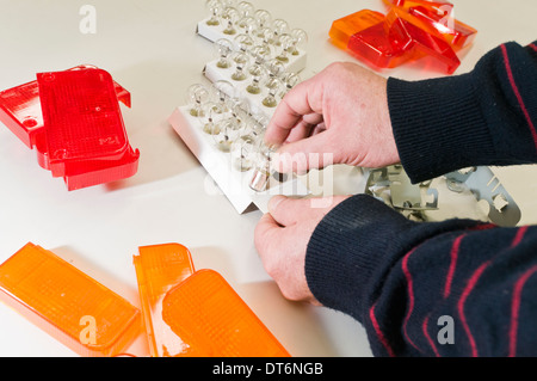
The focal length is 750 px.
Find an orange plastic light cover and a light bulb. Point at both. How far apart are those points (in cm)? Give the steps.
Orange plastic light cover: at (217, 320), depth ≈ 62.9 cm
Light bulb: at (261, 170), depth ≈ 73.1 cm
Gap in the image plane ≈ 13.4 cm
Depth gap = 73.1 − 62.9 = 10.2 cm
Distance = √(gap in the image plane² + depth gap²) = √(13.4² + 10.2²) = 16.8 cm
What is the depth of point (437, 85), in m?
0.74
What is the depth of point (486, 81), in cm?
71.3
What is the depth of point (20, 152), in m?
0.73
